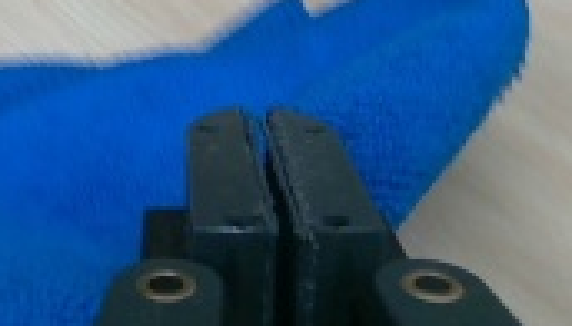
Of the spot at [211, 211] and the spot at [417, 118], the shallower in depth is the spot at [211, 211].
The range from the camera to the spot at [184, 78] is 6.6 in.
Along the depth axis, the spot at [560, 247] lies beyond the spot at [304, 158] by 3.5 in.
